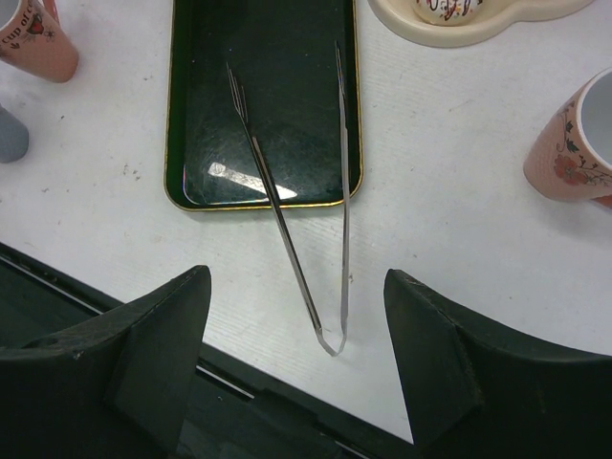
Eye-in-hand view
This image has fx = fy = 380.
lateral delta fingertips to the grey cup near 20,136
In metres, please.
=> 0.289 metres to the left
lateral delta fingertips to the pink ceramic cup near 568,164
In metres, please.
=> 0.187 metres to the right
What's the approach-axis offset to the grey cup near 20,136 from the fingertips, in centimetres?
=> about 23.7 centimetres
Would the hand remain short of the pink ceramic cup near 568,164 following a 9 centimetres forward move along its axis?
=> yep
